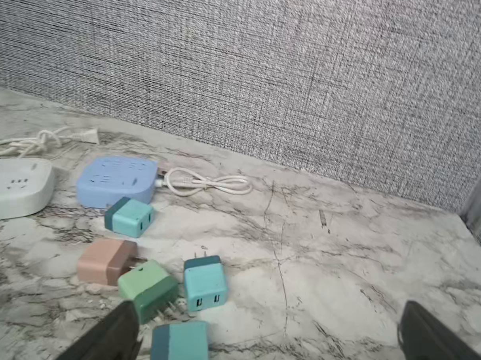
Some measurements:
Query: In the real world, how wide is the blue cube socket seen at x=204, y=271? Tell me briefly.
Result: About 4.2 cm across.
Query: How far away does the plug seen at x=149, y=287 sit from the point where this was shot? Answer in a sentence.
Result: I'd estimate 25.9 cm.
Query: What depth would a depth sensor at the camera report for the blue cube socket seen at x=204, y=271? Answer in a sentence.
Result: It's roughly 28.7 cm from the lens.
